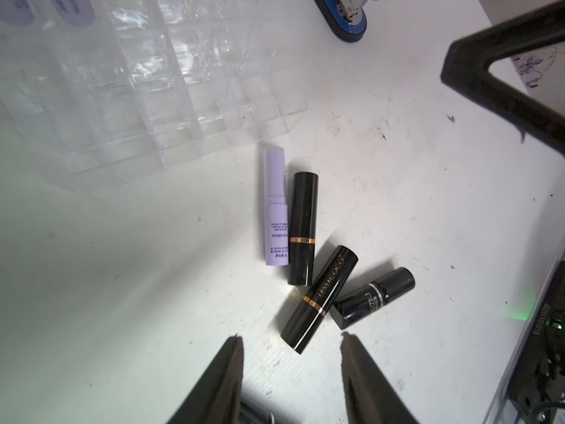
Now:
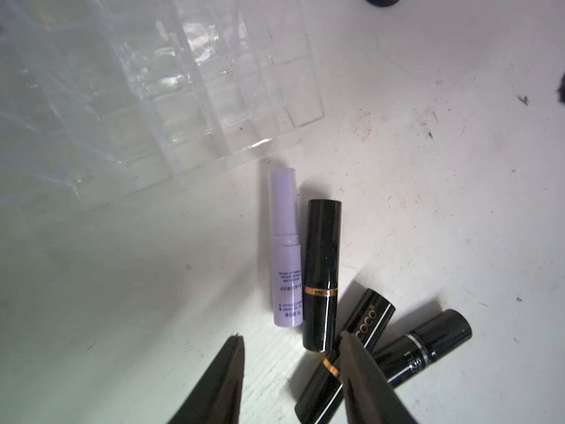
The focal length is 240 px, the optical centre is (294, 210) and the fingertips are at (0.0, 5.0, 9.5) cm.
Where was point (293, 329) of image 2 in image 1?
[281, 270]
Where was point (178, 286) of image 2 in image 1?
[190, 234]
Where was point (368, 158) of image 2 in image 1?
[338, 149]
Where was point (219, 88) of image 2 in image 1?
[230, 86]
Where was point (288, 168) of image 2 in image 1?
[279, 147]
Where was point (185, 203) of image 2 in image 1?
[199, 170]
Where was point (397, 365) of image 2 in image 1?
[358, 301]
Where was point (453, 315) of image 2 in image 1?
[402, 270]
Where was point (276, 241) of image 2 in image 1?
[269, 200]
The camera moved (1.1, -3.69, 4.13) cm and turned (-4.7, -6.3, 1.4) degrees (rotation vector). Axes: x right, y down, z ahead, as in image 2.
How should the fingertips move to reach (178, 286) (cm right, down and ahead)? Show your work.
Same point in image 1: (190, 234)
Lens distortion: small
Without the rotation = (190, 234) rotated by (4.7, 6.3, -1.4) degrees = (221, 216)
Parallax in y = 216 - 286 = -70 px
Pixels from centre = 216 - 210 = 6 px
Depth = (focal length · move down - pixels from centre · move ahead) / parallax = (240 · (-3.69) - 6 · 4.13) / (-70) = (-885.6 - 24.78) / (-70) = -910.38 / (-70) = 13.0 cm
Right of the camera ≈ -6.3 cm
Down from the camera ≈ 3.9 cm
Offset = (right, down, depth) - fingertips = (-6.3, 3.9, 13.0) - (0.0, 5.0, 9.5) = (-6.3, -1.1, 3.5) cm
Between the fingers? no
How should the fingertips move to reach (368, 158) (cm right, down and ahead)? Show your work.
Same point in image 1: (338, 149)
Lens distortion: small
Without the rotation = (338, 149) rotated by (4.7, 6.3, -1.4) degrees = (366, 124)
Parallax in y = 124 - 158 = -34 px
Pixels from centre = 124 - 210 = -86 px
Depth = (focal length · move down - pixels from centre · move ahead) / parallax = (240 · (-3.69) - (-86) · 4.13) / (-34) = (-885.6 - (-355.18)) / (-34) = -530.42 / (-34) = 15.6 cm
Right of the camera ≈ 4.8 cm
Down from the camera ≈ -3.2 cm
Offset = (right, down, depth) - fingertips = (4.8, -3.2, 15.6) - (0.0, 5.0, 9.5) = (4.8, -8.2, 6.1) cm
Between the fingers? no
